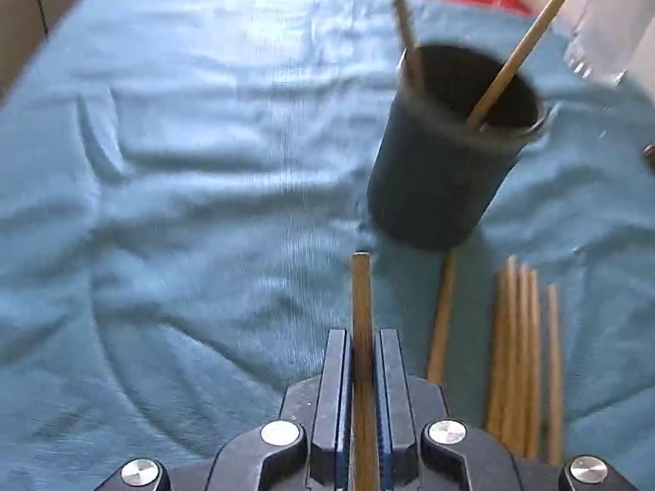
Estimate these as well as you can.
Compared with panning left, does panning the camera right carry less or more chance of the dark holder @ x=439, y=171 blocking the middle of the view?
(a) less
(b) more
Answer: (b)
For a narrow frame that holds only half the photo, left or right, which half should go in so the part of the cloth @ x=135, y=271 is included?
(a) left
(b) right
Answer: (a)
